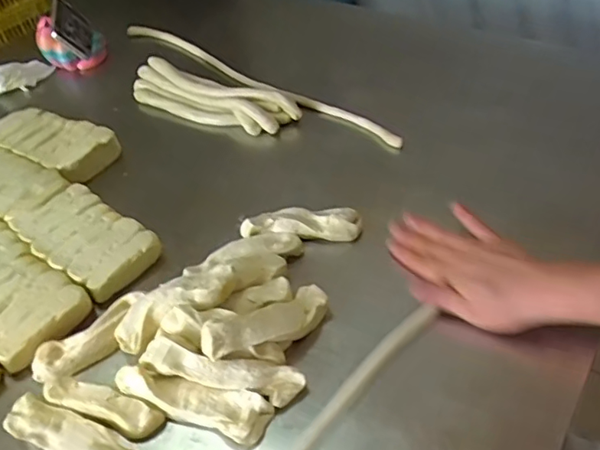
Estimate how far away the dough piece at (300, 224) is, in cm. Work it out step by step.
Edge pixels: (241, 224), (361, 225)
Actual size ~ 14.6 cm
Size in the image = sqrt((361 - 241)**2 + (225 - 224)**2) = 120 px
Focal length ~ 530 px
Depth = focal length * actual size / size in the image = 530 * 14.6 / 120 = 64.5 cm
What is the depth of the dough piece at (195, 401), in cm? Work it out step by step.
Edge pixels: (116, 372), (266, 427)
Actual size ~ 15.1 cm
Size in the image = sqrt((266 - 116)**2 + (427 - 372)**2) = 160 px
Depth = focal length * actual size / size in the image = 530 * 15.1 / 160 = 50.0 cm
